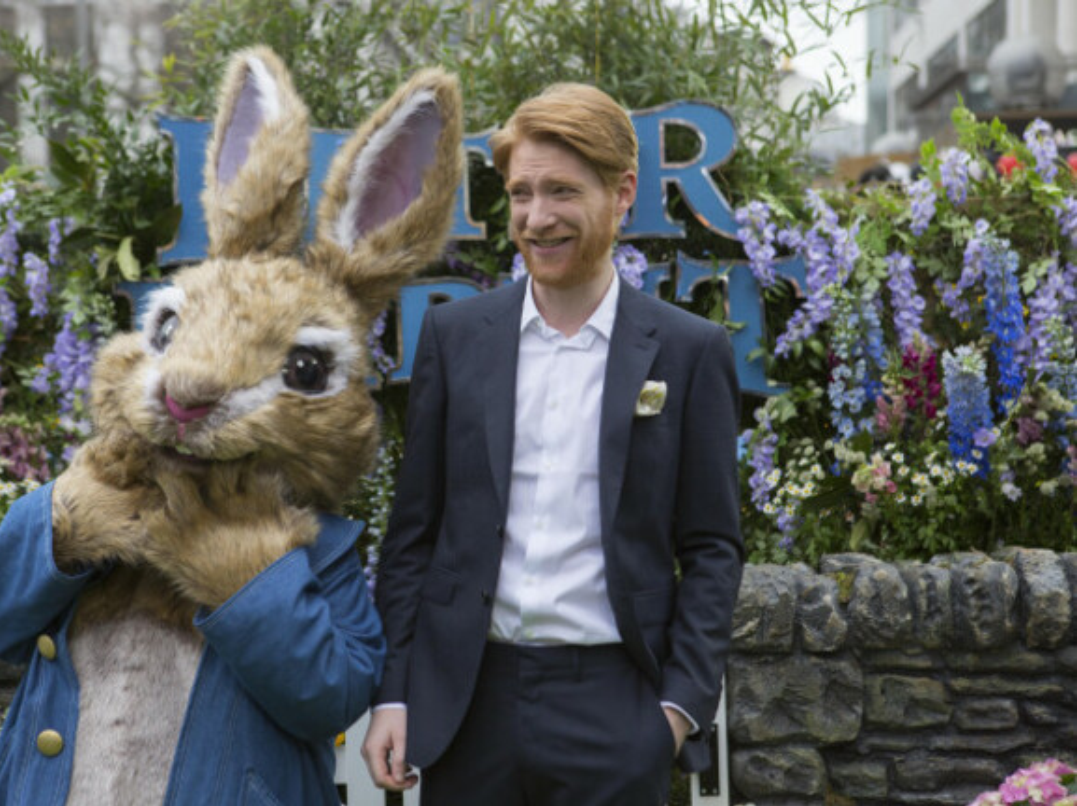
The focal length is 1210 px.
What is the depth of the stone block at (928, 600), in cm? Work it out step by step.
Edge pixels: (921, 561), (940, 648)
Physical size ≈ 26.5 cm
Apparent size = √((940 - 921)² + (648 - 561)²) = 89 px
Distance from the camera = focal length · physical size / apparent size = 1210 · 26.5 / 89 = 360.3 cm
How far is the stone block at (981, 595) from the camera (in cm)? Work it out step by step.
Edge pixels: (976, 552), (976, 649)
Physical size ≈ 28.7 cm
Apparent size = 649 - 552 = 97 px
Distance from the camera = focal length · physical size / apparent size = 1210 · 28.7 / 97 = 358.0 cm
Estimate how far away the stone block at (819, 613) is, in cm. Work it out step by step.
Edge pixels: (815, 573), (822, 653)
Physical size ≈ 24.0 cm
Apparent size = √((822 - 815)² + (653 - 573)²) = 80 px
Distance from the camera = focal length · physical size / apparent size = 1210 · 24.0 / 80 = 363.0 cm
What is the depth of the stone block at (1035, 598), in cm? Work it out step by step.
Edge pixels: (1025, 548), (1055, 648)
Physical size ≈ 31.1 cm
Apparent size = √((1055 - 1025)² + (648 - 548)²) = 104 px
Distance from the camera = focal length · physical size / apparent size = 1210 · 31.1 / 104 = 361.8 cm
